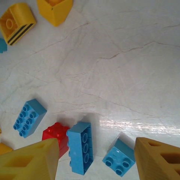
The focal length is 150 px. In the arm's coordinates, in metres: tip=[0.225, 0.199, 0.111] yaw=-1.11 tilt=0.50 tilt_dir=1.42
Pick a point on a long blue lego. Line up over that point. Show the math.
Long blue lego: pixel (81, 147)
Spot straight below the gripper: (128, 105)
Gap right in the picture ≈ -0.052 m
Gap up in the picture ≈ -0.055 m
Picture right, in the arm's axes = (cos(yaw), sin(yaw)) = (cos(-1.11), sin(-1.11)) = (0.445, -0.896)
Picture up, in the arm's axes = (-sin(yaw), cos(yaw)) = (0.896, 0.445)
Move = gap right × picture right + gap up × picture up = -0.052 × (0.445, -0.896) + (-0.055) × (0.896, 0.445) = (-0.072, 0.022) m
Goal = tip + move = (0.225, 0.199) + (-0.072, 0.022) = (0.153, 0.221) m
Length of the move = √((-0.072)² + 0.022²) = 0.075 m
Lined up already (within 0.02 m)? 0.075 ≥ 0.02, so no
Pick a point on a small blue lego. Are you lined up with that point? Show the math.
Small blue lego: pixel (119, 157)
Spot straight below the gripper: (128, 105)
Gap right in the picture ≈ -0.005 m
Gap up in the picture ≈ -0.064 m
Picture right, in the arm's axes = (cos(yaw), sin(yaw)) = (cos(-1.11), sin(-1.11)) = (0.445, -0.896)
Picture up, in the arm's axes = (-sin(yaw), cos(yaw)) = (0.896, 0.445)
Move = gap right × picture right + gap up × picture up = -0.005 × (0.445, -0.896) + (-0.064) × (0.896, 0.445) = (-0.060, -0.024) m
Goal = tip + move = (0.225, 0.199) + (-0.060, -0.024) = (0.165, 0.175) m
Length of the move = √((-0.060)² + (-0.024)²) = 0.065 m
Lined up (within 0.02 m)? 0.065 ≥ 0.02, so no
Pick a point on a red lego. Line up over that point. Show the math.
Red lego: pixel (55, 134)
Spot straight below the gripper: (128, 105)
Gap right in the picture ≈ -0.097 m
Gap up in the picture ≈ -0.048 m
Picture right, in the arm's axes = (cos(yaw), sin(yaw)) = (cos(-1.11), sin(-1.11)) = (0.445, -0.896)
Picture up, in the arm's axes = (-sin(yaw), cos(yaw)) = (0.896, 0.445)
Move = gap right × picture right + gap up × picture up = -0.097 × (0.445, -0.896) + (-0.048) × (0.896, 0.445) = (-0.086, 0.066) m
Goal = tip + move = (0.225, 0.199) + (-0.086, 0.066) = (0.139, 0.265) m
Length of the move = √((-0.086)² + 0.066²) = 0.108 m
Lined up already (within 0.02 m)? 0.108 ≥ 0.02, so no
